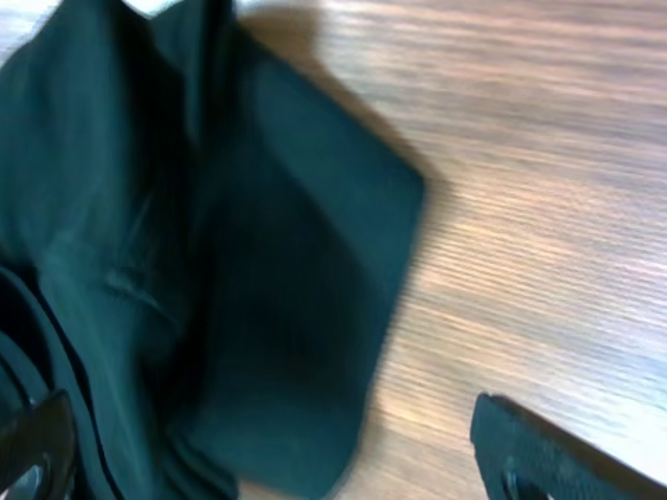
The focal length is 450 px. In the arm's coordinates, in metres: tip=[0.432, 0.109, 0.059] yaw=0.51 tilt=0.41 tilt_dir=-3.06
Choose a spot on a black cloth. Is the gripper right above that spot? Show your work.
Black cloth: pixel (131, 215)
Spot straight below the gripper: (358, 300)
Offset right in the picture ≈ -0.070 m
Offset up in the picture ≈ 0.030 m
Picture right, in the arm's axes = (cos(yaw), sin(yaw)) = (cos(0.51), sin(0.51)) = (0.873, 0.488)
Picture up, in the arm's axes = (-sin(yaw), cos(yaw)) = (-0.488, 0.873)
Move = offset right * picture right + offset up * picture up = -0.070 * (0.873, 0.488) + 0.030 * (-0.488, 0.873) = (-0.076, -0.008) m
Goal = tip + move = (0.432, 0.109) + (-0.076, -0.008) = (0.356, 0.101) m
Distance to move = sqrt((-0.076)^2 + (-0.008)^2) = 0.076 m
Lined up (within 0.02 m)? 0.076 >= 0.02, so no
